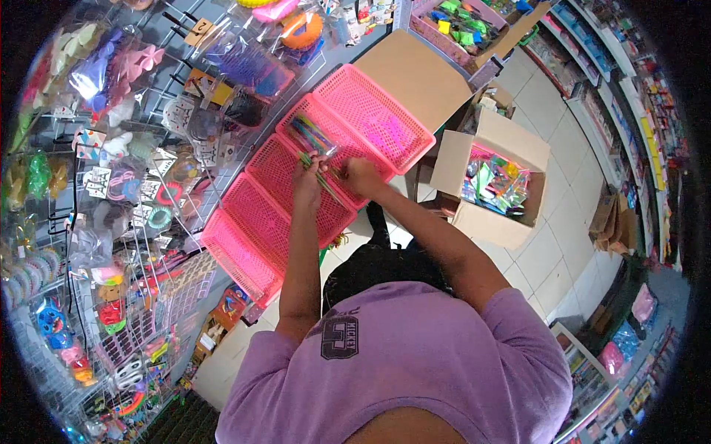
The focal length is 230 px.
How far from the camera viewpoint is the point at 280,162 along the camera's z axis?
55.1cm

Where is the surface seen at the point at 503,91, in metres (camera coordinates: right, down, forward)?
(0.944, -0.816, 0.961)

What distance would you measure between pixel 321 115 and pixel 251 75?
12.11 inches

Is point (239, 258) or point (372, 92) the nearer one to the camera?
point (372, 92)

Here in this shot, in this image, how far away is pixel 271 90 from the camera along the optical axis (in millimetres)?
336

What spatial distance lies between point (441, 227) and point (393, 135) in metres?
0.282

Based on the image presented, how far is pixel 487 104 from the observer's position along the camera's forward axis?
96.1 centimetres

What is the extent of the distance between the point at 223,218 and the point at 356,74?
563 mm

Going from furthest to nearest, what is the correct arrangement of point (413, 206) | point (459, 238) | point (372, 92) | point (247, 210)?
point (247, 210) → point (372, 92) → point (413, 206) → point (459, 238)

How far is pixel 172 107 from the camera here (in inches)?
8.15

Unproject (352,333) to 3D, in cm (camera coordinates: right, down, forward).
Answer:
(0.5, 12.6, 24.7)

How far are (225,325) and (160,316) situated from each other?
0.804 m

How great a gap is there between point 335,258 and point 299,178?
0.903 m

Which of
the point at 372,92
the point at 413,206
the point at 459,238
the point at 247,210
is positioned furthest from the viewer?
the point at 247,210

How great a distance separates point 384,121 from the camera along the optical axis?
1.764 ft

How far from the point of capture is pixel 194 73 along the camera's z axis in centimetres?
20.8

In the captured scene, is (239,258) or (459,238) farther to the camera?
(239,258)

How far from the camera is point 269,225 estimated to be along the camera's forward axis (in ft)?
2.004

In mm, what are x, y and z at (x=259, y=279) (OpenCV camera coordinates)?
(-272, 165, 652)

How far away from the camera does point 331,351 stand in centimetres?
22.4

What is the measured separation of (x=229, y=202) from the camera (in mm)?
596

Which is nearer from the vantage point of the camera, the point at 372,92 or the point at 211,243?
the point at 372,92

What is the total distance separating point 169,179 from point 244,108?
0.603 ft
